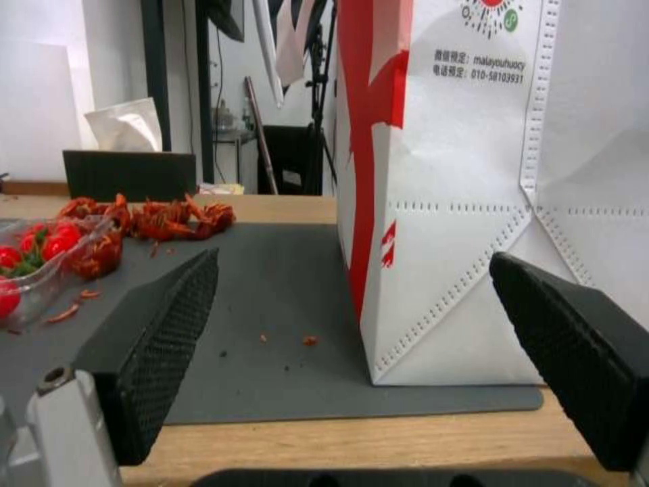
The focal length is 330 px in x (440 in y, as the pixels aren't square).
- lens-to-surface at [309, 445] distance: 18.6cm
- the surface at [447, 118] depth: 17.8cm
- the surface at [558, 320] distance from viewpoint: 9.0cm
- estimated depth of the surface at [412, 126]: 17.8cm
